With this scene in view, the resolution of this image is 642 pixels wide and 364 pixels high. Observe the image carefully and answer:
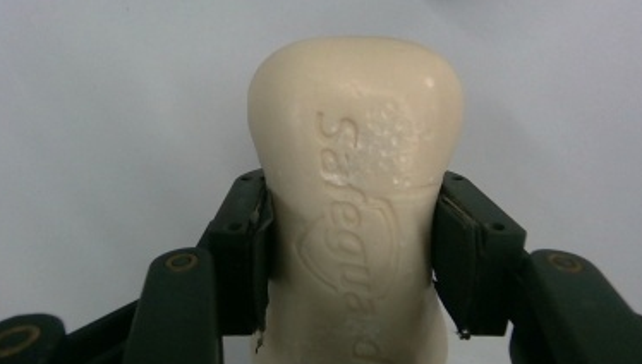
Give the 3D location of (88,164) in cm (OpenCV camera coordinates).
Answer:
(-10.4, -0.8, 16.5)

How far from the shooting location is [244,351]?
160 millimetres

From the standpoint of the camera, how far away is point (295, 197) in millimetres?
72

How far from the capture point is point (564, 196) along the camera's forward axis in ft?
0.555

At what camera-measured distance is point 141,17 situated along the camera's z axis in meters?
0.172

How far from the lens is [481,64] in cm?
17.3

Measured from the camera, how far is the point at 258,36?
0.564 feet

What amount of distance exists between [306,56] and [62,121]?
149 millimetres

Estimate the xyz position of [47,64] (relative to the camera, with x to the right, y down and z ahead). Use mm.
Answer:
(-126, -54, 169)

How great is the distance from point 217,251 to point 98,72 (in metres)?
0.144

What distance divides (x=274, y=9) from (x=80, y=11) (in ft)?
0.298

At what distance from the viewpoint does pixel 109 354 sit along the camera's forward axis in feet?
0.199

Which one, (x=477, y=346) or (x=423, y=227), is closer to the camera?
(x=423, y=227)

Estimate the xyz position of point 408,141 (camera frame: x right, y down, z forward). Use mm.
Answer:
(16, -7, 68)

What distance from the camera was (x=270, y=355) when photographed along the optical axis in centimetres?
8.3

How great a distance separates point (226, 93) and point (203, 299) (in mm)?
128

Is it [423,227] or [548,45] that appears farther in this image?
[548,45]

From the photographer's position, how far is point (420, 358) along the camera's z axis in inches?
3.04

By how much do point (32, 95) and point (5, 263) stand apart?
76 millimetres

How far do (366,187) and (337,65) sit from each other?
0.92 inches

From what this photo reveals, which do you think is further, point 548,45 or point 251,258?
point 548,45
